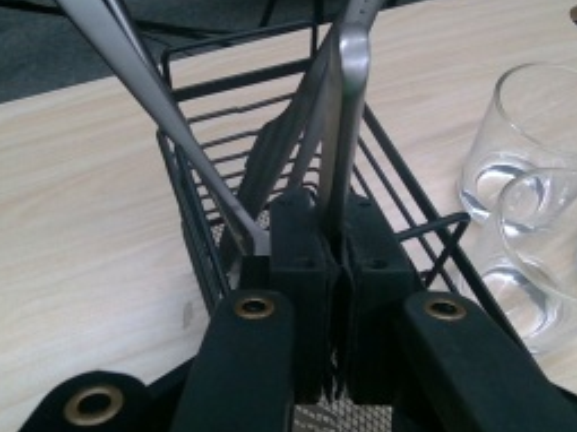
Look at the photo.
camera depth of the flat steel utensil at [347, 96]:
7.7cm
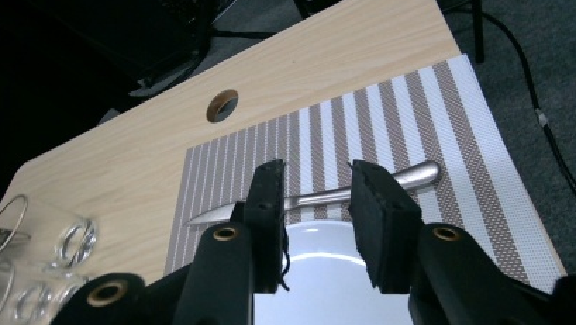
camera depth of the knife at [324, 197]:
24.4cm
